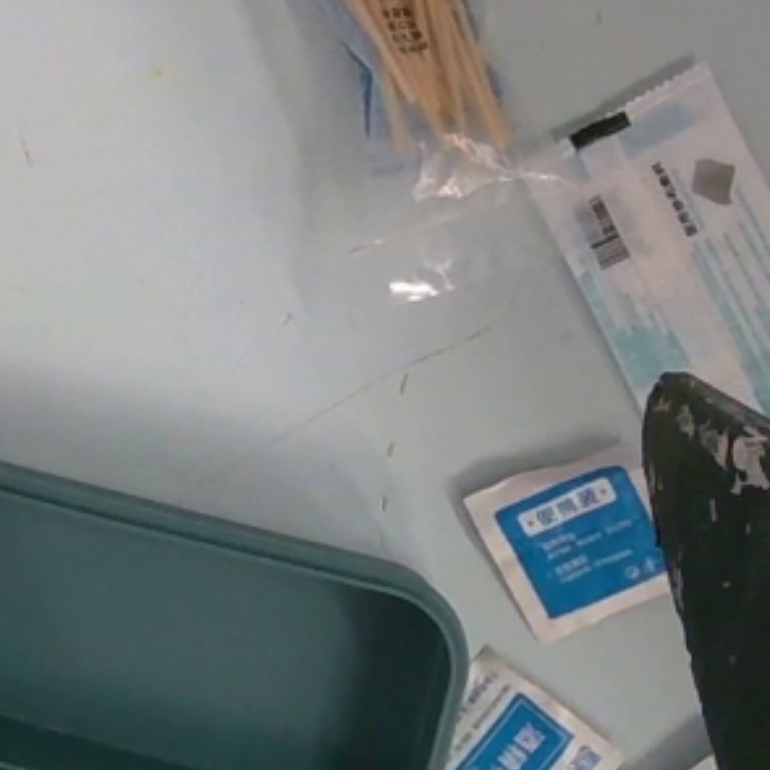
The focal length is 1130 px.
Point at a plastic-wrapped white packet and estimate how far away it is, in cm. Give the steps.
Pixel: (564, 519)
Opposite edges: (545, 469), (603, 618)
Apparent span = sqrt((603 - 545)^2 + (618 - 469)^2) = 160 px
True span ≈ 4.6 cm
Depth = focal length * true span / apparent span = 1130 * 4.6 / 160 = 32.5 cm
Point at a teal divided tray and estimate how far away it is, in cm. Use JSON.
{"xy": [202, 671], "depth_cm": 32.3}
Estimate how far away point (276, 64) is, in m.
0.320
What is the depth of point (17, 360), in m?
0.328
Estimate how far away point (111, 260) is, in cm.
32.5
